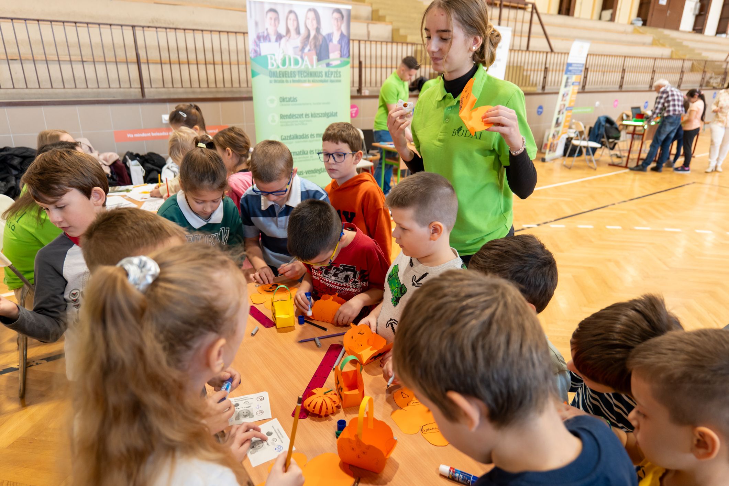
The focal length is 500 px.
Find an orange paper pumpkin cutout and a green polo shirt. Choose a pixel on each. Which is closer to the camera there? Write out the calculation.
Orange paper pumpkin cutout: pixel (366, 440), depth ~ 95.1 cm
Green polo shirt: pixel (472, 157), depth ~ 151.0 cm
Depths: 95.1 < 151.0
Answer: orange paper pumpkin cutout
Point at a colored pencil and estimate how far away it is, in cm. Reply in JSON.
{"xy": [293, 432], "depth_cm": 87.7}
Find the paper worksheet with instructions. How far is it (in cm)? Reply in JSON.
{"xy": [269, 444], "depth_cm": 103.9}
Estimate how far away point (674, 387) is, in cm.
81.5
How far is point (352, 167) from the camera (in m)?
2.01
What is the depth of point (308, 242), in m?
1.48
